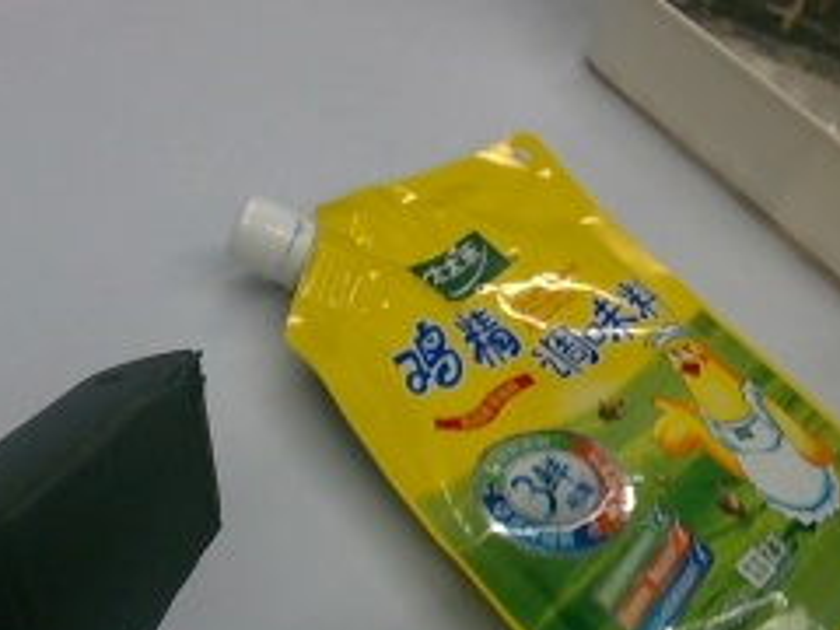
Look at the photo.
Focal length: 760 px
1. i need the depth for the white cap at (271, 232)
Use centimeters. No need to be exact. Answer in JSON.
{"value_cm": 21}
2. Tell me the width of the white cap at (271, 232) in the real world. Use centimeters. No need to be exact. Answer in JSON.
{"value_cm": 2}
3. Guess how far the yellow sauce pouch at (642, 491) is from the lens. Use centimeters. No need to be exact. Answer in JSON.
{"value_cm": 20}
